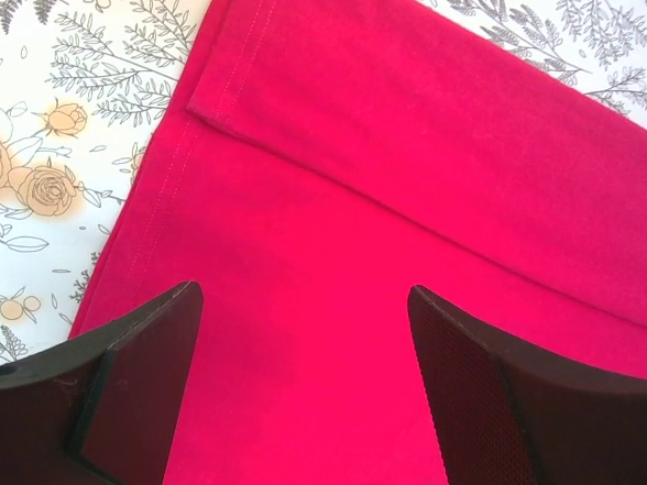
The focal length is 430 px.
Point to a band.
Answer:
(424, 96)

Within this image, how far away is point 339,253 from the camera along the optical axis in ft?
0.819

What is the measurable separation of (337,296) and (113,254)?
126mm

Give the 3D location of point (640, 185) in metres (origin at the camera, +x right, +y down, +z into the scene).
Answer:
(0.202, -0.036, 0.280)

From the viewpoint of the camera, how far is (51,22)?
0.711 ft

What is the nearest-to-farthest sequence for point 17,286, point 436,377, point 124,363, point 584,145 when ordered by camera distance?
1. point 124,363
2. point 436,377
3. point 17,286
4. point 584,145

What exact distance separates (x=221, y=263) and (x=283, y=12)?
141 mm

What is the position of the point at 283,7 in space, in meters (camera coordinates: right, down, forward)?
(-0.022, -0.128, 0.233)

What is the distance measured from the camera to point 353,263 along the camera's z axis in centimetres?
25.1

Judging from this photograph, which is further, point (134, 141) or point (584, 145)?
point (584, 145)

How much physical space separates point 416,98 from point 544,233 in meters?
0.114

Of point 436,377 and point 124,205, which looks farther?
point 124,205

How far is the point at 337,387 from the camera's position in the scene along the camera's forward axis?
0.255 meters

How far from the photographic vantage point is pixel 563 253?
273mm

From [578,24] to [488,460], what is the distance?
288 millimetres

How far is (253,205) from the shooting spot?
0.239 metres

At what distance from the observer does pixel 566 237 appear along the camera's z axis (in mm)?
272

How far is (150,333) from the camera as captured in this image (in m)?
0.102
